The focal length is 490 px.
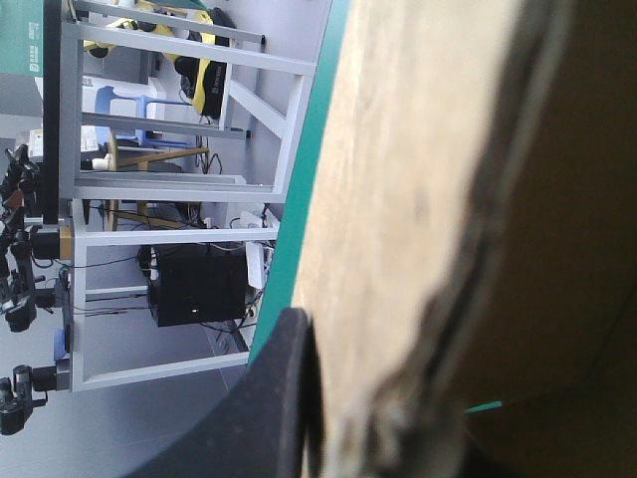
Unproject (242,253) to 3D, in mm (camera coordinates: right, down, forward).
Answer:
(-432, 233, 2928)

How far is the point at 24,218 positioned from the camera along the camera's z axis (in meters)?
2.15

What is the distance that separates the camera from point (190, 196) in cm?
243.1

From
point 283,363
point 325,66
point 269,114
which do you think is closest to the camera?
point 283,363

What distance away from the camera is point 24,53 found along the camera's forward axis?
2.05 metres

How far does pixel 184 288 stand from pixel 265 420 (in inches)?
113.04

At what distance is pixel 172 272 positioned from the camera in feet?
9.04

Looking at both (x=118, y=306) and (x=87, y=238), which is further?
(x=118, y=306)

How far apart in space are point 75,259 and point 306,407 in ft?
7.51

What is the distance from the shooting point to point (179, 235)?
240.8 cm

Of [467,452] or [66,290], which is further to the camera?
[66,290]

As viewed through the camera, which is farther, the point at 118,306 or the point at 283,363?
the point at 118,306

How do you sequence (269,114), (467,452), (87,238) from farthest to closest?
(269,114), (87,238), (467,452)

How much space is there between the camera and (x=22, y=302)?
222.0 centimetres

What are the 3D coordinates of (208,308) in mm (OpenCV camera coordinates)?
(-631, 558, 2925)

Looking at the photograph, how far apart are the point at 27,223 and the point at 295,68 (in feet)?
4.60

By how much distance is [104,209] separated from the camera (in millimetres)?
3458

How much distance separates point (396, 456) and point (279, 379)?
2.7cm

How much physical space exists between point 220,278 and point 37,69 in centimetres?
141.8

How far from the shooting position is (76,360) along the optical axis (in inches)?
90.80

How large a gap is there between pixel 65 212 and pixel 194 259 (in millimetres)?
789

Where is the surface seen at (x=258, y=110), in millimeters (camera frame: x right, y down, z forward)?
(-366, -676, 3181)

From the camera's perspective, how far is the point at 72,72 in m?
1.84
